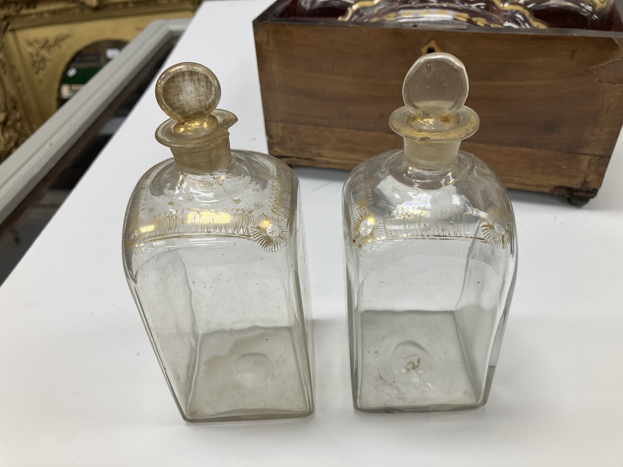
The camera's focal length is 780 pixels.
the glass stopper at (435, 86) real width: 3.5 centimetres
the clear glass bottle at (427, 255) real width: 9.8 centimetres
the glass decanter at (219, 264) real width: 10.4 centimetres
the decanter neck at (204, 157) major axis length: 3.1 centimetres
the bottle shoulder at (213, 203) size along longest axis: 9.5 centimetres
